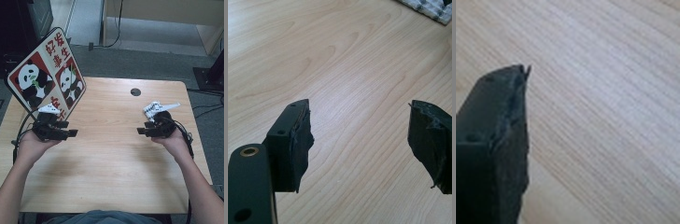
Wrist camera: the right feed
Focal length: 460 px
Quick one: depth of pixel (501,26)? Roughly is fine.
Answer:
around 20 centimeters
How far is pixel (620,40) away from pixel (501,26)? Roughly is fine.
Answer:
around 5 centimeters
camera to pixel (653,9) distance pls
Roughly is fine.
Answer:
around 18 centimeters
